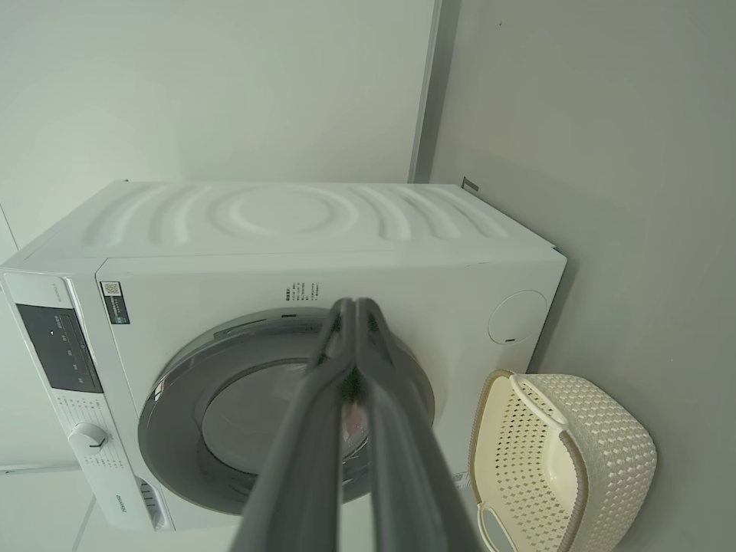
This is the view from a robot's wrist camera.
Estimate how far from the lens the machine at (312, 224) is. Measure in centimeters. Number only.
58.5
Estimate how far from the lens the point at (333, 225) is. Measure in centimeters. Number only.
59.6
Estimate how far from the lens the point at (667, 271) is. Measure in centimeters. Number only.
46.8
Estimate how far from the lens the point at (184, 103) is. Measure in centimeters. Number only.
80.6
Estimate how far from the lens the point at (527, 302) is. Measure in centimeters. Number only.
57.5
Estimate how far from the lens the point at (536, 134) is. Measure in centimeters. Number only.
70.3
